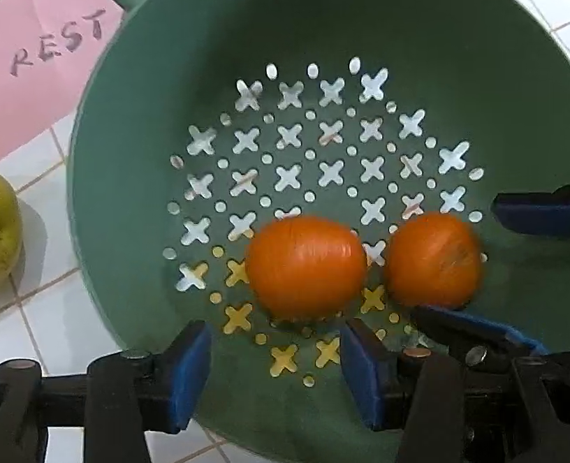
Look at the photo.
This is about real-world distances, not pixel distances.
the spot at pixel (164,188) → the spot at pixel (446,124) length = 138 mm
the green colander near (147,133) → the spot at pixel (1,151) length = 94 mm
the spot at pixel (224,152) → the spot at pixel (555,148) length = 150 mm
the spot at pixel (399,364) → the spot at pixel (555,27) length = 274 mm
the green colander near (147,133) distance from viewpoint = 197 mm
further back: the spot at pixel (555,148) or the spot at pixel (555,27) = the spot at pixel (555,27)
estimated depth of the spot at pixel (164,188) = 217 mm
